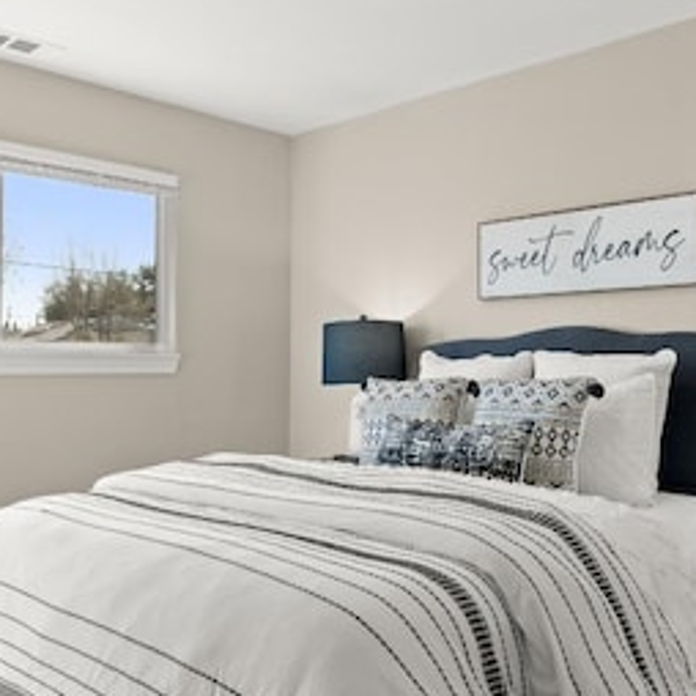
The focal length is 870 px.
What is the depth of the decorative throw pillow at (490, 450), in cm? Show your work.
Edges: (441, 442), (529, 455)
Physical size ≈ 28.8 cm
Apparent size = sqrt((529 - 441)^2 + (455 - 442)^2) = 89 px
Distance = focal length * physical size / apparent size = 870 * 28.8 / 89 = 281.5 cm
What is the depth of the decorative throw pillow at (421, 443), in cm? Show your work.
Edges: (377, 440), (454, 446)
Physical size ≈ 26.6 cm
Apparent size = sqrt((454 - 377)^2 + (446 - 440)^2) = 77 px
Distance = focal length * physical size / apparent size = 870 * 26.6 / 77 = 300.5 cm
